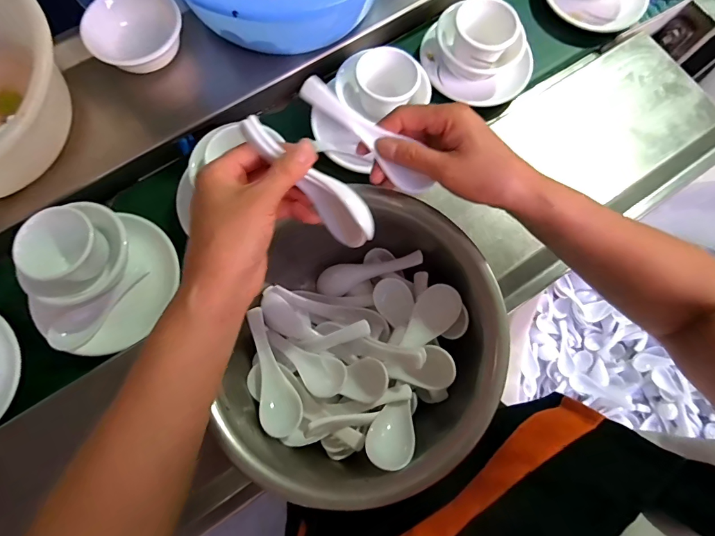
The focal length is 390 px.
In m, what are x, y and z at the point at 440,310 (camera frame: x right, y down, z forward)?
(0.074, 0.038, 0.346)

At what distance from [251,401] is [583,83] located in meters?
0.61

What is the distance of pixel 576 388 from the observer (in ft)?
2.70

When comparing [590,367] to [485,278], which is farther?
[590,367]

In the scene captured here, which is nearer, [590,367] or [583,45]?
[583,45]

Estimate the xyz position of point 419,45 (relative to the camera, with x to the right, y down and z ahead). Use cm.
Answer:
(8.3, -29.7, 51.8)

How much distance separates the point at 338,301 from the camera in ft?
1.27

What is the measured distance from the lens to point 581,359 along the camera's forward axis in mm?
830

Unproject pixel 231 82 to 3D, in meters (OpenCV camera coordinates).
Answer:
(-0.176, -0.260, 0.541)

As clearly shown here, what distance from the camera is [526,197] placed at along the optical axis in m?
0.28

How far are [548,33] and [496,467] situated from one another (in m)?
0.59

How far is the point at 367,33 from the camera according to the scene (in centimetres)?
54.8

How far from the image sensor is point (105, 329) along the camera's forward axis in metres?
0.43

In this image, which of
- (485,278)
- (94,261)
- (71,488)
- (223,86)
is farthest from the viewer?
(223,86)

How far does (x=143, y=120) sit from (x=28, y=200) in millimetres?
181

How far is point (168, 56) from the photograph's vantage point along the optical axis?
488 mm

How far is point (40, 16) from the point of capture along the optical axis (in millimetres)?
369

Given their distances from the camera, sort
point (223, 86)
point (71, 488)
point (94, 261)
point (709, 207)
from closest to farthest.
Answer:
point (71, 488), point (94, 261), point (223, 86), point (709, 207)

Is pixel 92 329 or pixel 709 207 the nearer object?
pixel 92 329

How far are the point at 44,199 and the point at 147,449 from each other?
1.365ft

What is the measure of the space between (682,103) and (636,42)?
100mm

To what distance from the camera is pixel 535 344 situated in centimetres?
82.4

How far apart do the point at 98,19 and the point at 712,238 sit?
113.7 cm
